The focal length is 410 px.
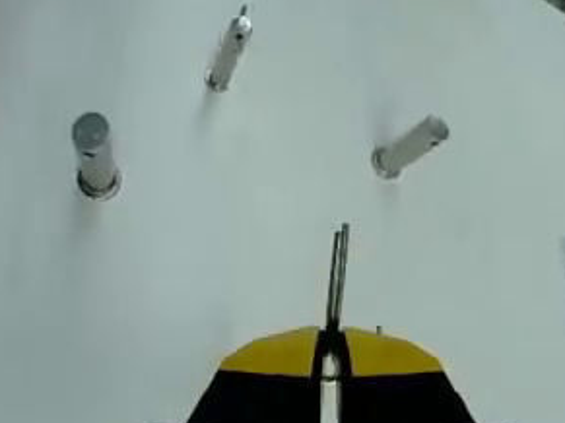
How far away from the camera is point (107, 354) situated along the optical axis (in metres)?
0.20

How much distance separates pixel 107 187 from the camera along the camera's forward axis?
22.4 centimetres

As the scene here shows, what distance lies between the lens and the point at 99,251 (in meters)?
0.22

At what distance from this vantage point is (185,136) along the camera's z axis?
0.844ft

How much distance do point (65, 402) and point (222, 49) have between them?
9.08 inches

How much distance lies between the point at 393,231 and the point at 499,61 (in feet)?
0.97

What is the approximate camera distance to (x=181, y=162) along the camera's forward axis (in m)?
0.25

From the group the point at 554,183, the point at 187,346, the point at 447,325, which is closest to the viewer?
the point at 187,346

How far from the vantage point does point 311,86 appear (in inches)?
12.02

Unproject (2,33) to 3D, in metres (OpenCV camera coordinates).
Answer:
(-0.203, -0.116, 0.224)

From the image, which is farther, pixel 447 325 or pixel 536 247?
pixel 536 247

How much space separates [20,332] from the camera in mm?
189

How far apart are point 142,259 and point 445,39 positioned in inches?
14.60

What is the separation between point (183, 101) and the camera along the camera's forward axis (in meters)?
0.26

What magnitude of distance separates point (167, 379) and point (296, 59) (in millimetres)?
246

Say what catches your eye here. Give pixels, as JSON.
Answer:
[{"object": "cotter pin", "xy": [336, 278]}]

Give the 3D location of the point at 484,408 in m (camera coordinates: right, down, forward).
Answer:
(0.157, 0.167, 0.279)

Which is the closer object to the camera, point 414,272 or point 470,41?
point 414,272
